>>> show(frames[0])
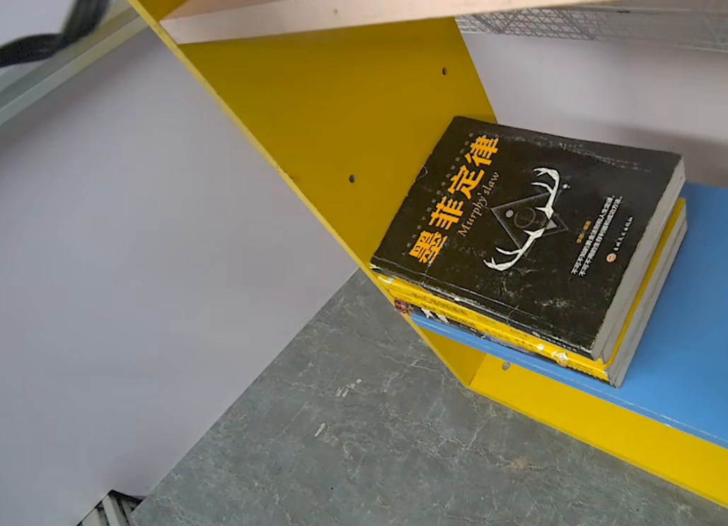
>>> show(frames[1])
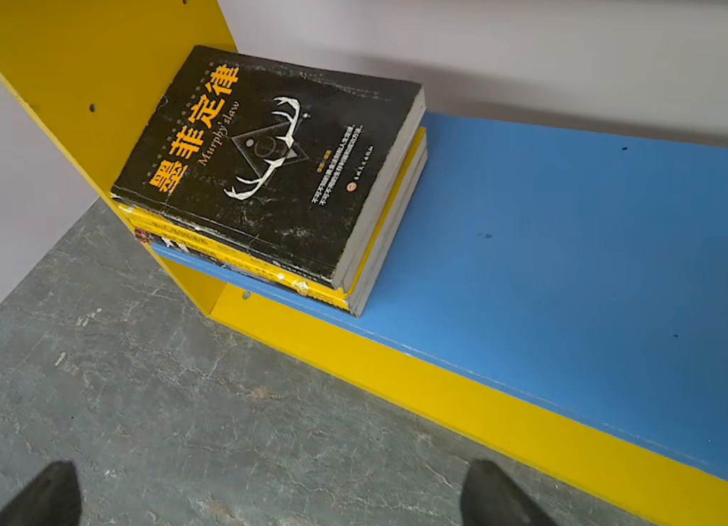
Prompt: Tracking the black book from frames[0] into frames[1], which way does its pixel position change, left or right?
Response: Left

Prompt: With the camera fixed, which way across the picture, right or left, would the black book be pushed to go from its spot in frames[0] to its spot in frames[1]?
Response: Left

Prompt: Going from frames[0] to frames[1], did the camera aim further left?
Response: No

